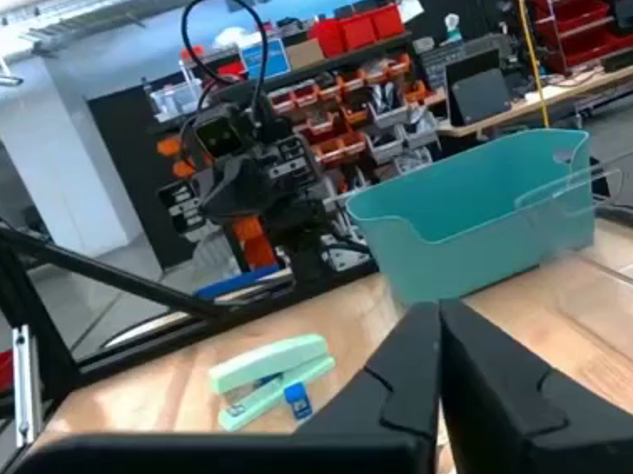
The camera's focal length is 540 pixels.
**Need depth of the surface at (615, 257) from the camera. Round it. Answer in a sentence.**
The distance between the camera and the surface at (615, 257) comes out to 0.5m.

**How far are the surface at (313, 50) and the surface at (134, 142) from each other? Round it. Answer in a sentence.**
The direct distance between the surface at (313, 50) and the surface at (134, 142) works out to 2.3m.

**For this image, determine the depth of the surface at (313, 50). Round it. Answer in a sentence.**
The depth of the surface at (313, 50) is 2.4m.

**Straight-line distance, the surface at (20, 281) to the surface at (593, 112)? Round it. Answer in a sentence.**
From the surface at (20, 281) to the surface at (593, 112) it is 4.8m.

